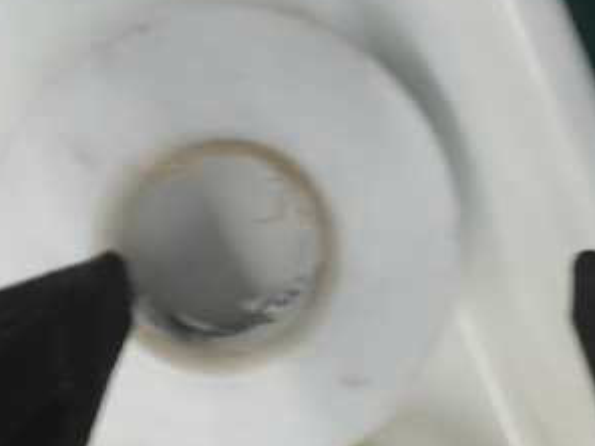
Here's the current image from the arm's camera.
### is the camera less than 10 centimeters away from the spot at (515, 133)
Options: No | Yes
No

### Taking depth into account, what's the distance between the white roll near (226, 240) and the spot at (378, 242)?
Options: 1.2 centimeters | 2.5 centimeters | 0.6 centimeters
2.5 centimeters

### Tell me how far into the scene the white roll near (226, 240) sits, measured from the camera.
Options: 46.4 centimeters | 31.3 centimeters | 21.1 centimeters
21.1 centimeters

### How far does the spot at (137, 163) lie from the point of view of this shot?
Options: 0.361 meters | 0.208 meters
0.208 meters

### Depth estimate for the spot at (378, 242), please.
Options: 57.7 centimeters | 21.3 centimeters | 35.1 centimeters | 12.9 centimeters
21.3 centimeters

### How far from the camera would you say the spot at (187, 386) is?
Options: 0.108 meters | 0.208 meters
0.208 meters

